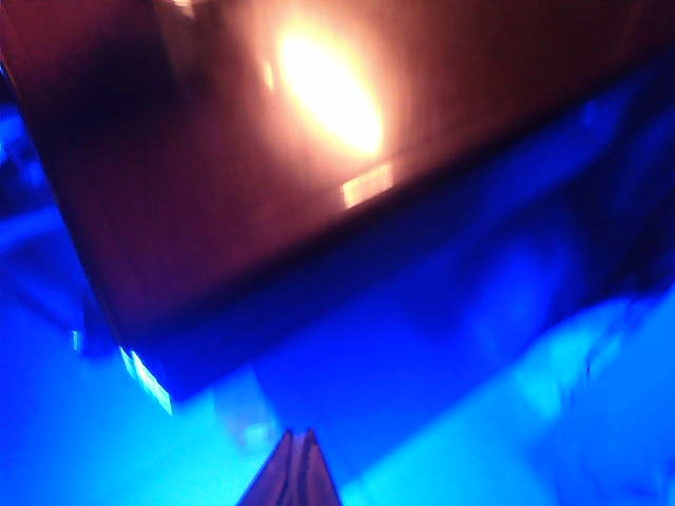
> I need the actual distance from point [117, 284] to point [178, 45], not the on-screen one.
A. 3.7 inches
B. 6.9 inches
B.
> Can you tell how far point [550, 26] is from the camera?
A. 50.4 inches
B. 30.5 inches
C. 11.2 inches
D. 18.5 inches
C.
> distance from camera to point [178, 45]?
A. 11.4 inches
B. 21.8 inches
C. 79.1 inches
D. 41.5 inches
A.
> Which is at less depth: point [84, 202] or point [117, 284]?
A. point [117, 284]
B. point [84, 202]
A.
> Distance between point [550, 26] and point [78, 212] please
A. 10.7 inches
B. 21.5 inches
A.
> What is the depth value of point [495, 201]?
A. 32.2 inches
B. 58.2 inches
C. 17.8 inches
D. 9.8 inches
D.
> Based on this photo, what's the distance between point [245, 141] and point [84, 202]?
A. 0.3 inches
B. 0.6 inches
C. 3.0 inches
D. 1.4 inches
C.
